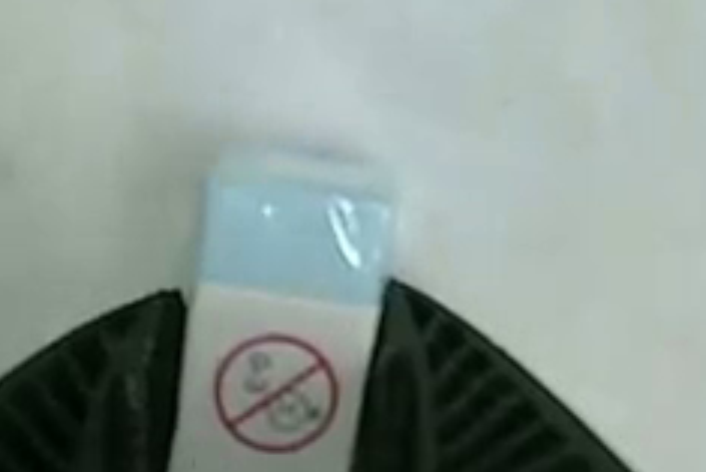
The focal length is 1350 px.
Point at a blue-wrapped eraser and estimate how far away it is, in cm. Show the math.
Position in the image: (298, 223)
Edges: (206, 215), (391, 239)
Apparent span = √((391 - 206)² + (239 - 215)²) = 187 px
Actual span ≈ 1.8 cm
Depth = focal length × actual span / apparent span = 1350 × 1.8 / 187 = 13.0 cm
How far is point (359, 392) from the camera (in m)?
0.127
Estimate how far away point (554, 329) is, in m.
0.147
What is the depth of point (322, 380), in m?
0.127
